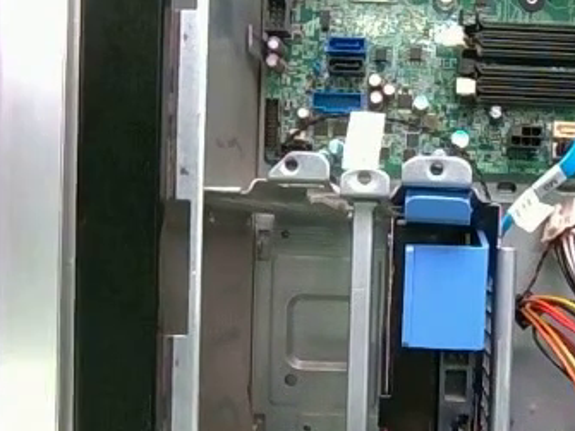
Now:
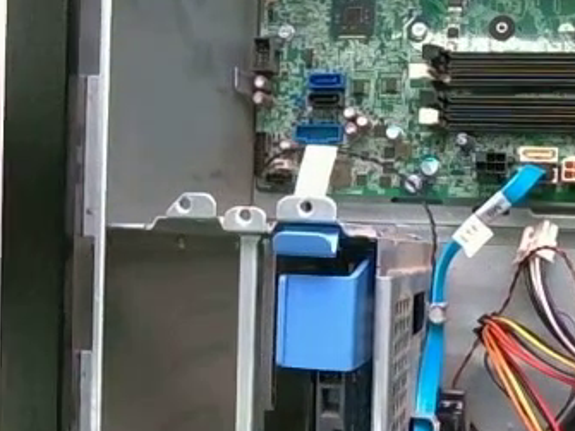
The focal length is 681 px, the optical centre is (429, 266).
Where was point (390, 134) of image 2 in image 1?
[418, 105]
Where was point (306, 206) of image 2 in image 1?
[436, 169]
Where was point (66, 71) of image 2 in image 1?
[160, 2]
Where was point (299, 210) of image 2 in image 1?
[428, 173]
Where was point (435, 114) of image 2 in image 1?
[472, 84]
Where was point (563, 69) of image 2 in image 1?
out of view
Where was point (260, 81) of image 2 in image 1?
[274, 43]
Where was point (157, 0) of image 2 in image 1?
out of view
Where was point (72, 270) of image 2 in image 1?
[165, 239]
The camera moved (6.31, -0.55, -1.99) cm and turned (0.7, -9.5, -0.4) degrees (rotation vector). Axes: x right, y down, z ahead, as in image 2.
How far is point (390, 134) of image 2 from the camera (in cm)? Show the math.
Match in image 1: (418, 105)
Lens distortion: small
With the camera's turn undone = (418, 105) rotated by (-0.7, 9.5, 0.4) degrees = (533, 112)
Disparity in x = 533 - 390 = 143 px
Pixels from centre = 533 - 429 = 104 px
Depth = (focal length * move right - pixels from centre * move ahead) / disparity = (681 * 6.31 - 104 * (-1.99)) / 143 = (4297.11 - (-206.96)) / 143 = 4504.07 / 143 = 31.5 cm
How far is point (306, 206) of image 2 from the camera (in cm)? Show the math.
Match in image 1: (436, 169)
Lens distortion: small
With the camera's turn undone = (436, 169) rotated by (-0.7, 9.5, 0.4) degrees = (551, 176)
Disparity in x = 551 - 306 = 245 px
Pixels from centre = 551 - 429 = 122 px
Depth = (focal length * move right - pixels from centre * move ahead) / disparity = (681 * 6.31 - 122 * (-1.99)) / 245 = (4297.11 - (-242.78)) / 245 = 4539.89 / 245 = 18.5 cm
